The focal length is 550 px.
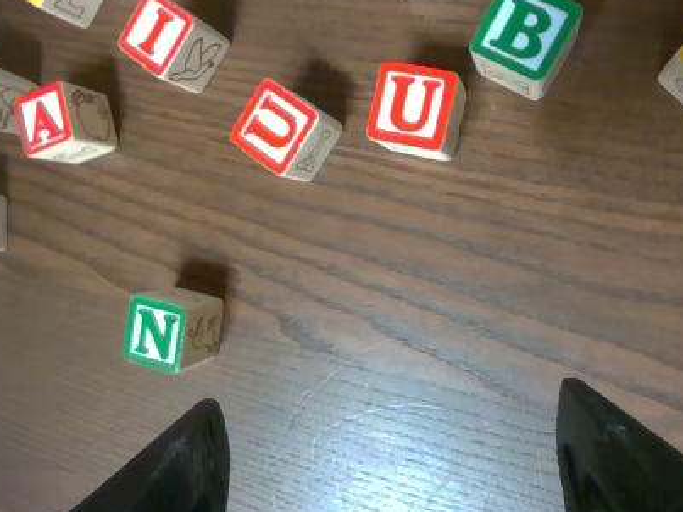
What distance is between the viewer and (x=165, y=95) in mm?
274

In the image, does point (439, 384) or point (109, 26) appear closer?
point (439, 384)

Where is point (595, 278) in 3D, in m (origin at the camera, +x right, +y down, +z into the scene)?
(0.100, 0.009, 0.211)

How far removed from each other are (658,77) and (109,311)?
27.4 centimetres

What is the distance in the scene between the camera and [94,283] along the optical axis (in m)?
0.293

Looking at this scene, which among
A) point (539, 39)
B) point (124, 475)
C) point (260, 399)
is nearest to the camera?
point (124, 475)

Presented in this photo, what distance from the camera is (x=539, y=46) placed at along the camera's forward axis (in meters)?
0.186

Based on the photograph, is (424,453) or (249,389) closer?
(424,453)

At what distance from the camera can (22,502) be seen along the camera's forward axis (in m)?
0.315

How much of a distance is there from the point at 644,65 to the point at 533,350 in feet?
0.393

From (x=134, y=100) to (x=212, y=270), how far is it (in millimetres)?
96

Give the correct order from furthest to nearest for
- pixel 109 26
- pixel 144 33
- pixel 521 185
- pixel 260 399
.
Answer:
pixel 109 26 → pixel 260 399 → pixel 144 33 → pixel 521 185

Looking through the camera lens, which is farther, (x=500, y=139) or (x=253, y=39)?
(x=253, y=39)

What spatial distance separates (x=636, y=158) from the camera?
0.668ft

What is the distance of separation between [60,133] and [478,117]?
189 millimetres

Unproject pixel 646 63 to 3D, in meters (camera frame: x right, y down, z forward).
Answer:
(0.118, -0.074, 0.201)

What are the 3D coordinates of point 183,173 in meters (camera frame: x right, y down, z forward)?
(-0.076, -0.040, 0.272)

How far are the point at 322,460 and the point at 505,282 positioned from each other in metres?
0.116

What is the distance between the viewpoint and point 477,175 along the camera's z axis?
0.737 ft

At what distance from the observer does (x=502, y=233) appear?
222 millimetres

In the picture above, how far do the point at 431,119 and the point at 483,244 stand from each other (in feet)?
0.191

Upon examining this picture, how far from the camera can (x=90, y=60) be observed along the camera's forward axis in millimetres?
288

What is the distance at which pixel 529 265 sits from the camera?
8.62 inches
